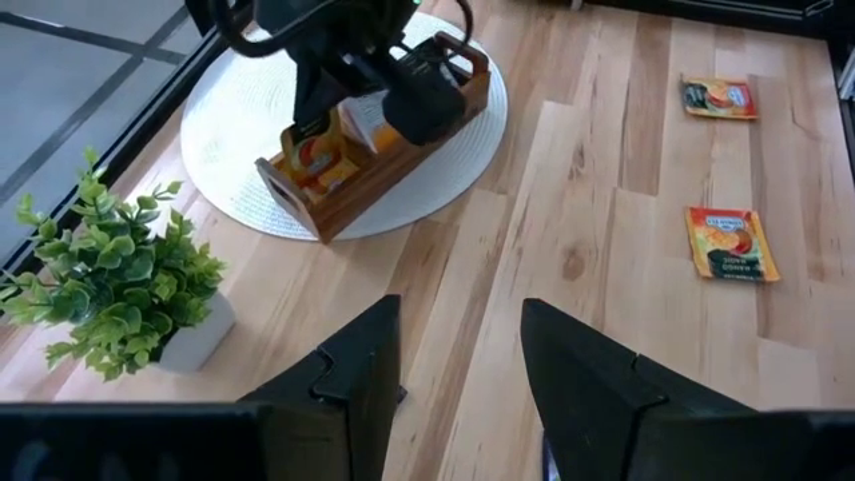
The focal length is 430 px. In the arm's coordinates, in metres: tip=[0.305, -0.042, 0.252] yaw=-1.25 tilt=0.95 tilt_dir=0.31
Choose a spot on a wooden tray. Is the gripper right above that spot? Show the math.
Wooden tray: pixel (327, 215)
Spot straight below the gripper: (441, 462)
Offset right in the picture: about -0.102 m
Offset up in the picture: about 0.194 m
Picture right, in the arm's axes = (cos(yaw), sin(yaw)) = (cos(-1.25), sin(-1.25)) = (0.315, -0.949)
Picture up, in the arm's axes = (-sin(yaw), cos(yaw)) = (0.949, 0.315)
Move = offset right * picture right + offset up * picture up = -0.102 * (0.315, -0.949) + 0.194 * (0.949, 0.315) = (0.152, 0.158) m
New position = tip + move = (0.305, -0.042) + (0.152, 0.158) = (0.457, 0.116) m
Distance to move = sqrt(0.152^2 + 0.158^2) = 0.219 m
Lined up (within 0.02 m)? 0.219 >= 0.02, so no
